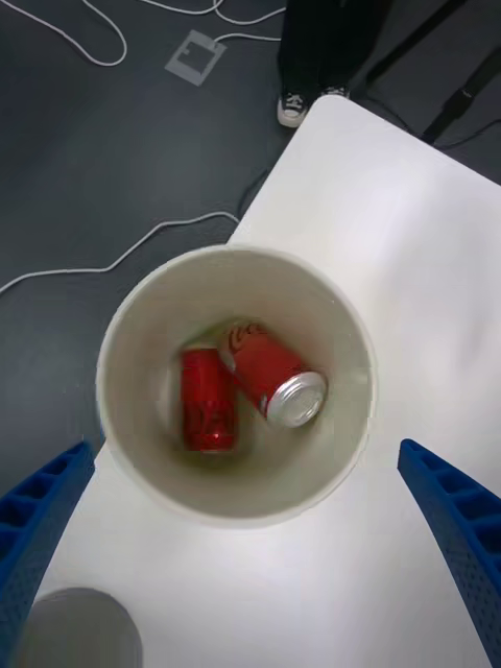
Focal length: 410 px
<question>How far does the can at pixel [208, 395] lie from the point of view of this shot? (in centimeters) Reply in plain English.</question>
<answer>The can at pixel [208, 395] is at a depth of 43.9 cm.</answer>
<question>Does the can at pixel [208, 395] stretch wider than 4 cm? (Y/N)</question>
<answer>Y.</answer>
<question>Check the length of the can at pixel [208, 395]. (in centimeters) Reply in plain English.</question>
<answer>The object referred to as the can at pixel [208, 395] is roughly 11.4 cm long.</answer>
